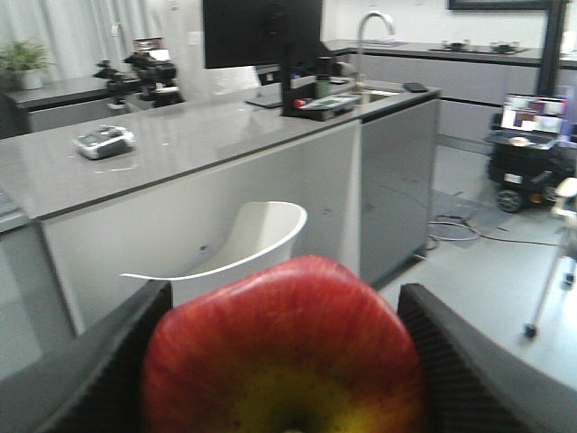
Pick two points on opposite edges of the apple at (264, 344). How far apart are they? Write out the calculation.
True span ≈ 5.7 cm
Endpoints: (149, 344), (412, 344)
Apparent span = 412 - 149 = 263 px
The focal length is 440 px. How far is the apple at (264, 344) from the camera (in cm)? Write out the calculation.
Distance = focal length × true span / apparent span = 440 × 5.7 / 263 = 9.5 cm
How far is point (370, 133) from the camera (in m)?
1.81
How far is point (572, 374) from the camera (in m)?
1.71
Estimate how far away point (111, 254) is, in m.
1.22
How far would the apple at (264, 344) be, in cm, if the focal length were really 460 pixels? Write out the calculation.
Distance = focal length × true span / apparent span = 460 × 5.7 / 263 = 10.0 cm
